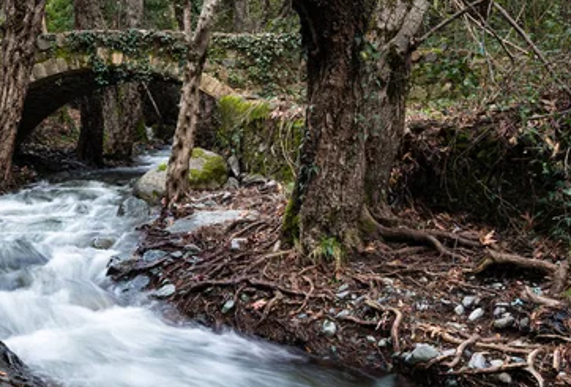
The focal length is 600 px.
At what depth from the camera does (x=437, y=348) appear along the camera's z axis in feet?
13.1

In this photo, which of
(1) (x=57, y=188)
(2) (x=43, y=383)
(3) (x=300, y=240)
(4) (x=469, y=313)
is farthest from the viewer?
(1) (x=57, y=188)

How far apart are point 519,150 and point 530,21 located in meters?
2.60

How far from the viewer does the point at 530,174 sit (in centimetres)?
520

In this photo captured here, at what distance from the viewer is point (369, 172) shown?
5440mm

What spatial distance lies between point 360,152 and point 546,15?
2.96m

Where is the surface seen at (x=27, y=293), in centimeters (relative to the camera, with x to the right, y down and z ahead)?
(-243, 94, 550)

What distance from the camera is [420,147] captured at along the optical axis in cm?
584

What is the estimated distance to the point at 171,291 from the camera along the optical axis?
524 centimetres

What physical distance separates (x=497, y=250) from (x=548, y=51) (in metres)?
2.09

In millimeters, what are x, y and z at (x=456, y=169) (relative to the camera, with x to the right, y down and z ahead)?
(1550, -222, 5734)

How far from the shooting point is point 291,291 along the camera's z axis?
4.72 metres

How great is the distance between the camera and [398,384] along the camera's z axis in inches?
157

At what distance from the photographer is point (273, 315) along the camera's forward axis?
461cm

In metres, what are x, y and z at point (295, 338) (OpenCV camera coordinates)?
(0.06, 1.05, 4.45)

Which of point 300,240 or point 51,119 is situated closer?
point 300,240

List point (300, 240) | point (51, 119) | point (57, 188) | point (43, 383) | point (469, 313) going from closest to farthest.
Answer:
1. point (43, 383)
2. point (469, 313)
3. point (300, 240)
4. point (57, 188)
5. point (51, 119)

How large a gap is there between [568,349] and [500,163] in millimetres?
2044

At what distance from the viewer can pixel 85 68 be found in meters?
11.9

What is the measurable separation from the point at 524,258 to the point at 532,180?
0.86 m

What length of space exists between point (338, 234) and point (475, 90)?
6.43 ft

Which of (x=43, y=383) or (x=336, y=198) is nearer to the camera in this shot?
(x=43, y=383)

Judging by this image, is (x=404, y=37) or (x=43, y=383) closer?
(x=43, y=383)
